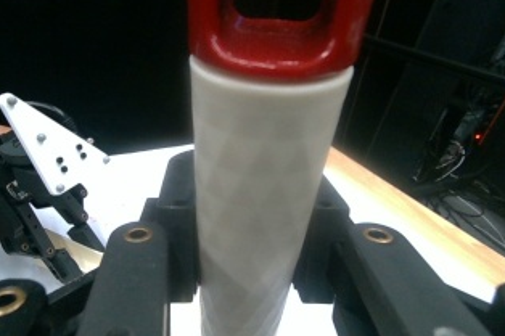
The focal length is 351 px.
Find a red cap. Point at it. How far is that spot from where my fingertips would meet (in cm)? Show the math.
Where the fingertips would meet: at (237, 190), depth ≈ 11.2 cm
Red cap: at (280, 26), depth ≈ 5.6 cm
Forward = object depth - fingertip depth = 5.6 - 11.2 = -5.6 cm
Right of the fingertips ≈ 0.3 cm
Down from the fingertips ≈ -3.0 cm
Straight-line distance = √(forward² + right² + down²) = √((-5.6)² + 0.3² + (-3.0)²) = 6.4 cm
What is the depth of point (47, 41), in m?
1.025
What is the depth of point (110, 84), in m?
1.162
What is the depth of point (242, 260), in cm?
7.2
